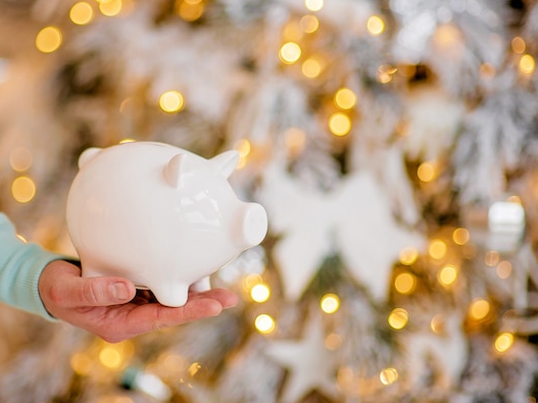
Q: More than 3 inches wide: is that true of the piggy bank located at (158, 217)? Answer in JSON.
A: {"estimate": true}
